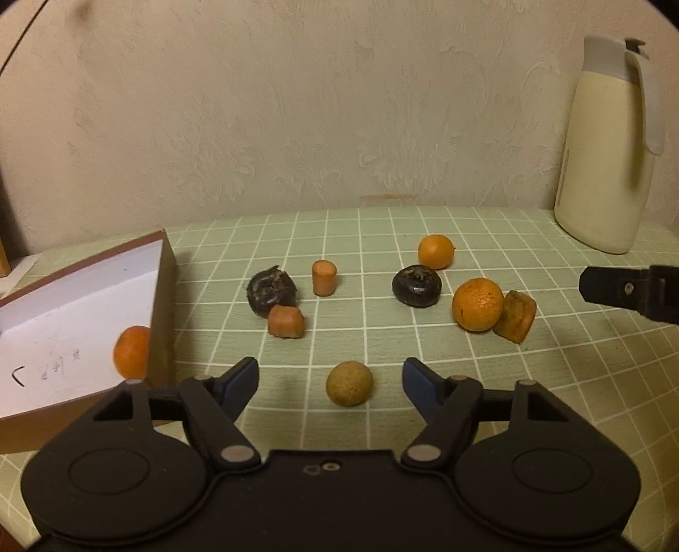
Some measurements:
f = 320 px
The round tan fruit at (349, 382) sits 16.7 centimetres from the camera.
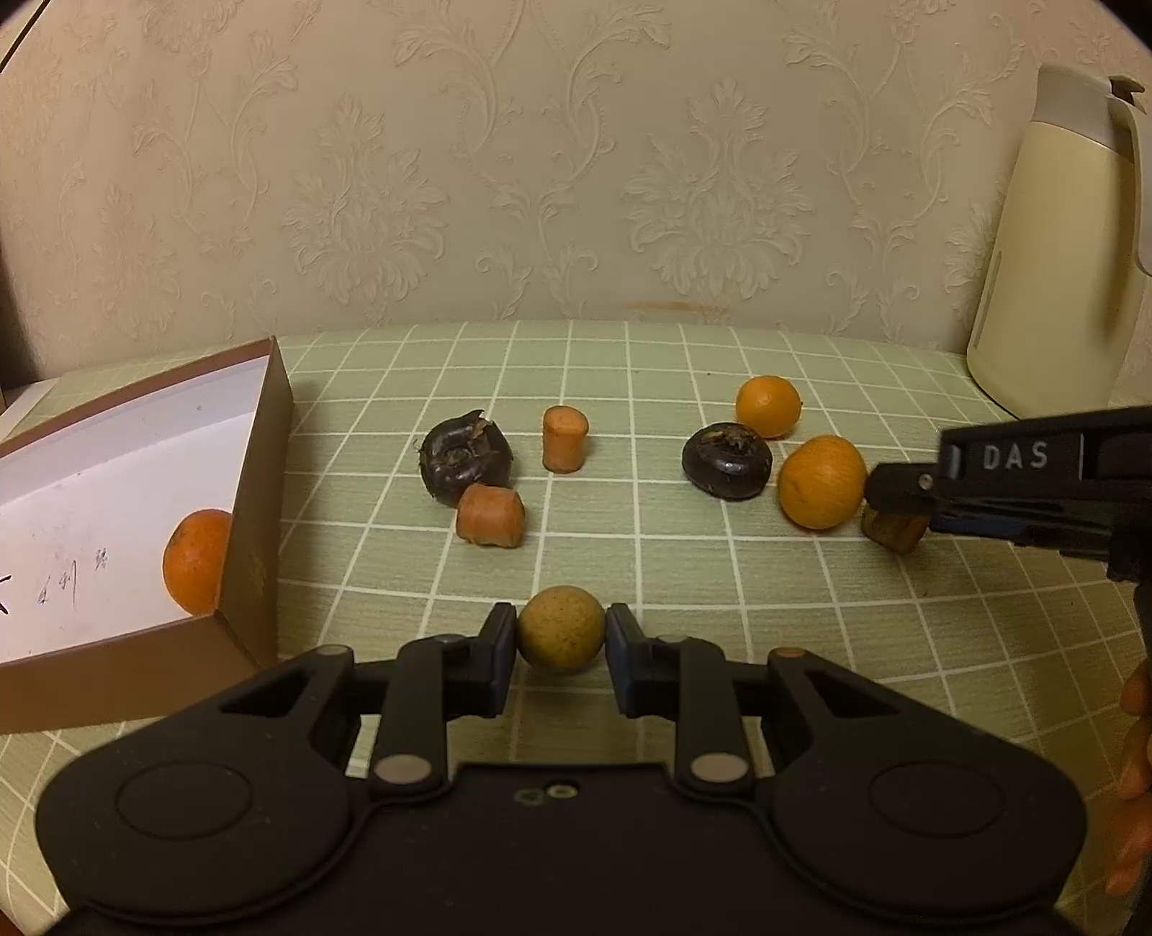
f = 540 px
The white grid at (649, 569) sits 19.3 centimetres from the camera.
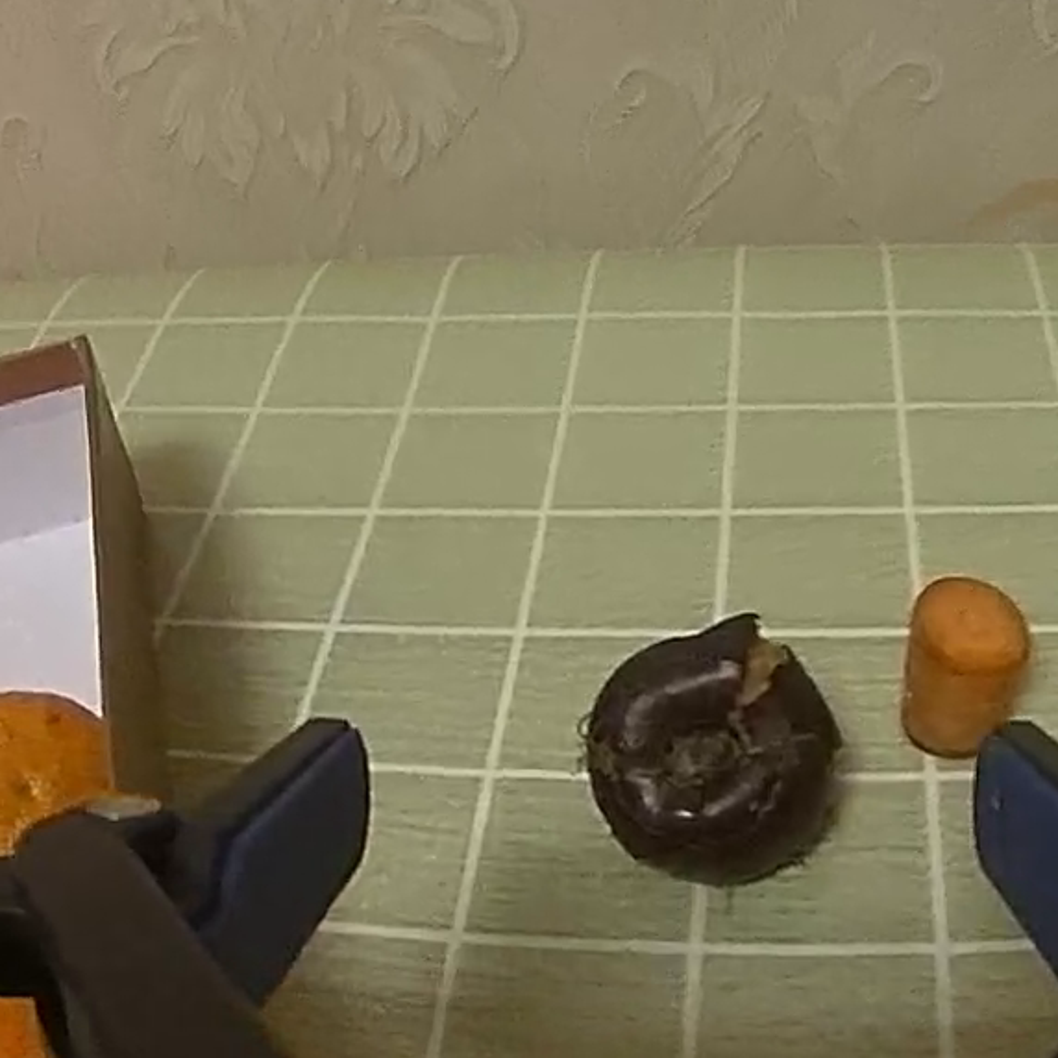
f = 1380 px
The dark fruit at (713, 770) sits 19.9 centimetres from the camera.
